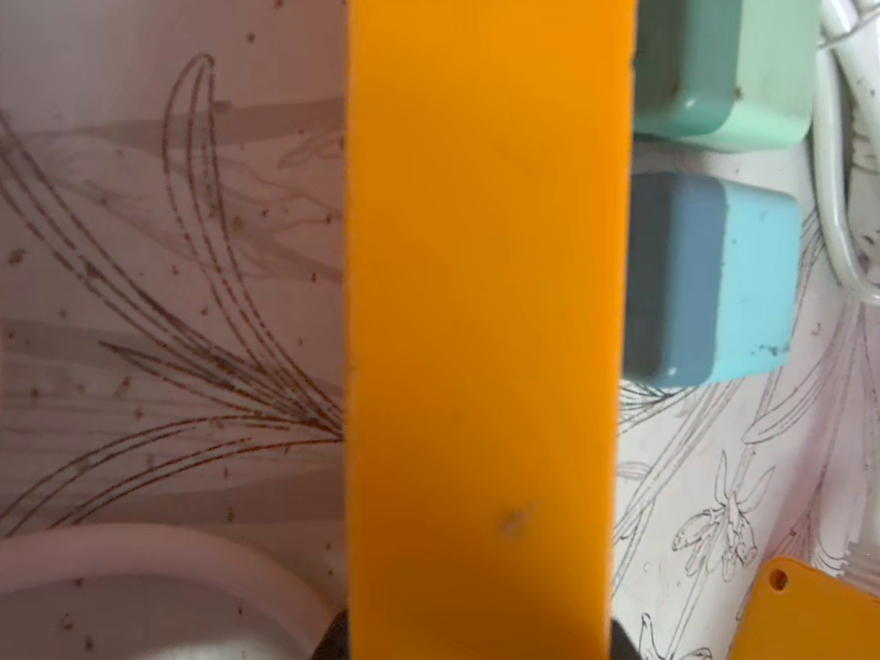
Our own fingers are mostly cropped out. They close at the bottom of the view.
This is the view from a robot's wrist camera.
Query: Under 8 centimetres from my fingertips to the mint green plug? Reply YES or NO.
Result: NO
